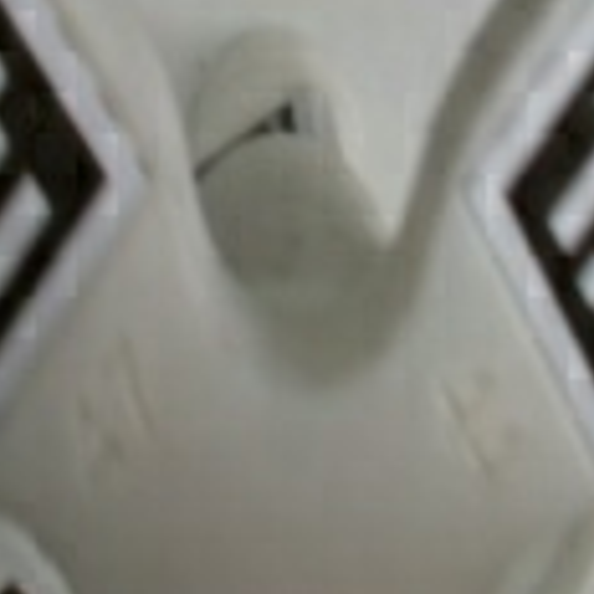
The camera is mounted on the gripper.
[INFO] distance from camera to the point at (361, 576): 8.3 cm
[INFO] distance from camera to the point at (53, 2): 7.0 cm
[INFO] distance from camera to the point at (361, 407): 7.9 cm
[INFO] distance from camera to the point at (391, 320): 8.0 cm
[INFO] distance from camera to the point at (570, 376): 7.9 cm
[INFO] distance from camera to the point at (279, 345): 8.2 cm
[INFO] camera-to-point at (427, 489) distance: 8.1 cm
